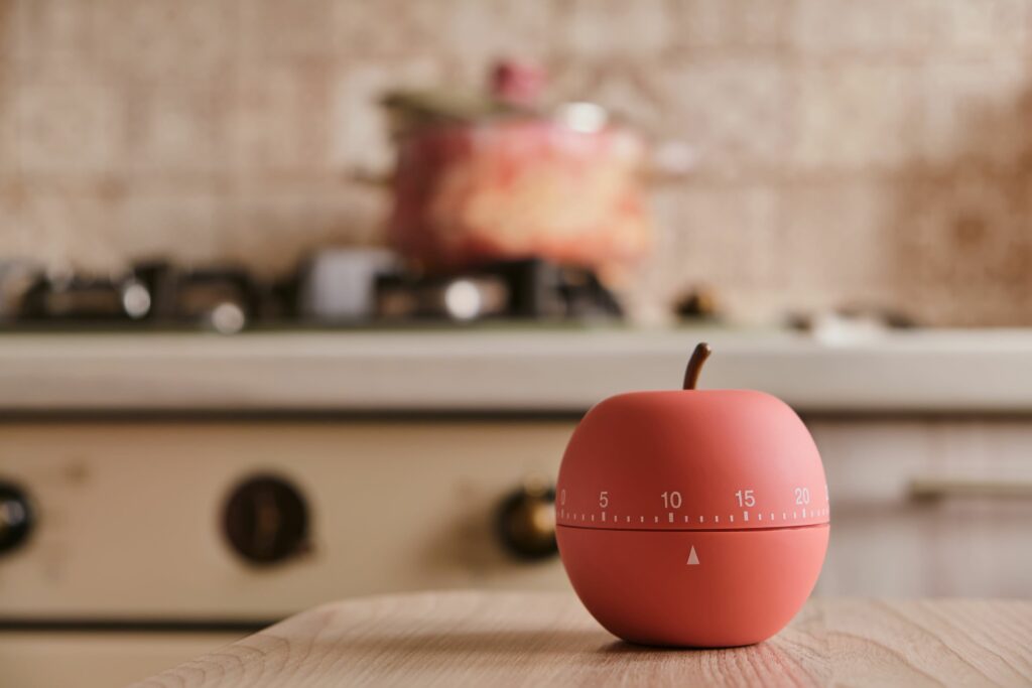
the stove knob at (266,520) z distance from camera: 1.13 m.
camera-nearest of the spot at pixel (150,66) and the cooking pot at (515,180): The cooking pot at (515,180).
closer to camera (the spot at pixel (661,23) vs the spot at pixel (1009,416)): The spot at pixel (1009,416).
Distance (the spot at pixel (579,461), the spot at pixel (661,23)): 0.92 m.
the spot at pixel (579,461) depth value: 0.80 m.
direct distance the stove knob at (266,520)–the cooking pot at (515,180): 0.39 m.
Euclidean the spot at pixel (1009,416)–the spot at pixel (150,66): 0.94 m.
